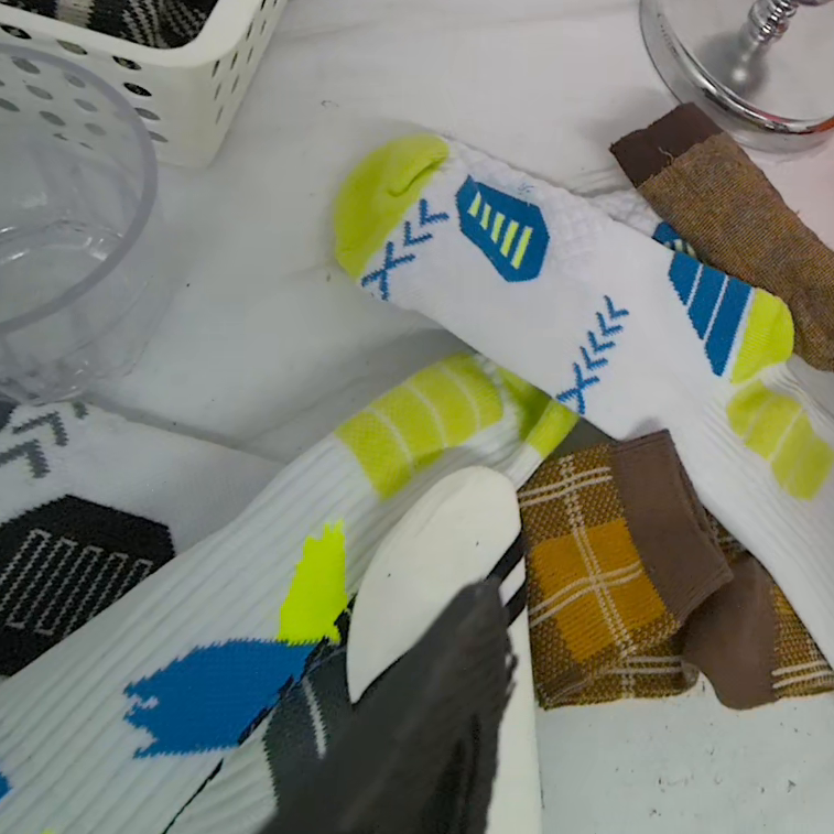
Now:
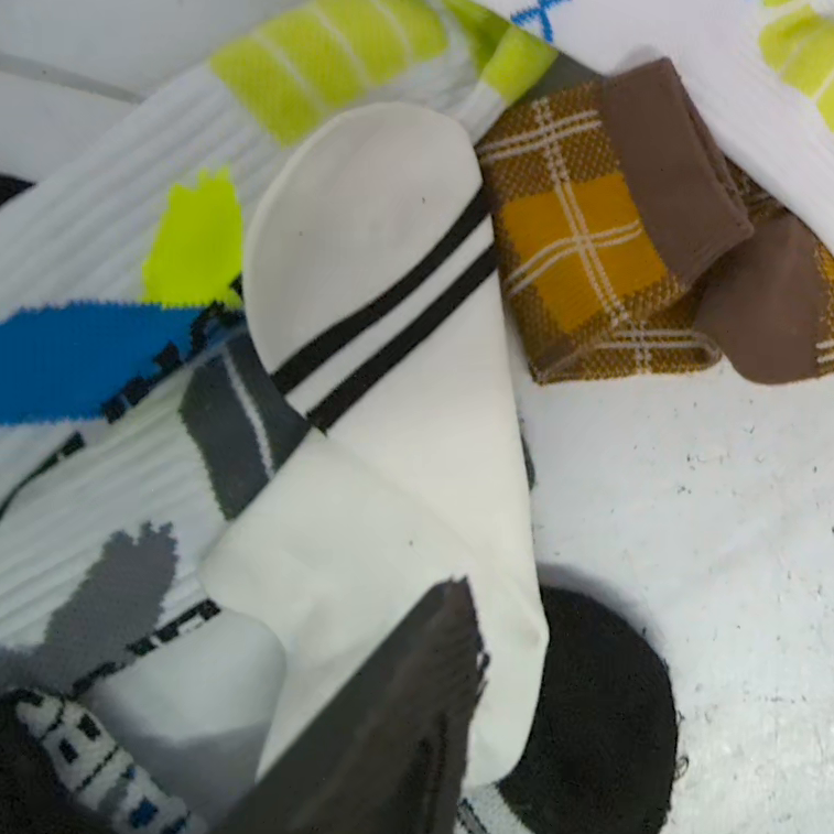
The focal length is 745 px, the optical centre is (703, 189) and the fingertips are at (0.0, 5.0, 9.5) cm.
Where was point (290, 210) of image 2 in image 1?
[389, 557]
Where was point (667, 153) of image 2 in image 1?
[665, 508]
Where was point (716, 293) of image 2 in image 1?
[700, 627]
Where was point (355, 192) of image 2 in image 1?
[433, 539]
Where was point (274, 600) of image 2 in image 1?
out of view
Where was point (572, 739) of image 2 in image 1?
out of view
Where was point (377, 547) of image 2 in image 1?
out of view
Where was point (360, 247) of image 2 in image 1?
[427, 585]
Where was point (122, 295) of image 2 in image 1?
[265, 634]
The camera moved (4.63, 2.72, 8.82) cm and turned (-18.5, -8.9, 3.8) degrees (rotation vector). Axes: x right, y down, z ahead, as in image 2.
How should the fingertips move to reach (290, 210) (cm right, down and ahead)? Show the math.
Same point in image 1: (389, 557)
Lens distortion: small
With the camera's turn undone = (389, 557) rotated by (18.5, 8.9, -3.8) degrees = (555, 294)
Parallax in x = 555 − 290 = 265 px
Pixels from centre = 555 − 703 = -148 px
Depth = (focal length × move right − pixels from centre × move ahead) / parallax = (745 × 4.63 − (-148) × 8.82) / 265 = (3449.35 − (-1305.36)) / 265 = 4754.71 / 265 = 17.9 cm
Right of the camera = (x − centre x) × depth / focal length = (290 − 703) × 17.9 / 745 = -9.9 cm
Down from the camera = (y − centre y) × depth / focal length = (210 − 189) × 17.9 / 745 = 0.5 cm
From the fingertips = (right, down, depth) − fingertips = (-9.9, 0.5, 17.9) − (0.0, 5.0, 9.5) = (-9.9, -4.5, 8.4) cm
Between the fingers? no
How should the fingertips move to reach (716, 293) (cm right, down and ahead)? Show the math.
Same point in image 1: (700, 627)
Lens distortion: small
With the camera's turn undone = (700, 627) rotated by (18.5, 8.9, -3.8) degrees = (829, 346)
Parallax in x = 829 − 716 = 113 px
Pixels from centre = 829 − 703 = 126 px
Depth = (focal length × move right − pixels from centre × move ahead) / parallax = (745 × 4.63 − 126 × 8.82) / 113 = (3449.35 − 1111.32) / 113 = 2338.03 / 113 = 20.7 cm
Right of the camera ≈ 0.4 cm
Down from the camera ≈ 2.7 cm
From the fingertips = (right, down, depth) − fingertips = (0.4, 2.7, 20.7) − (0.0, 5.0, 9.5) = (0.4, -2.3, 11.2) cm
Between the fingers? no
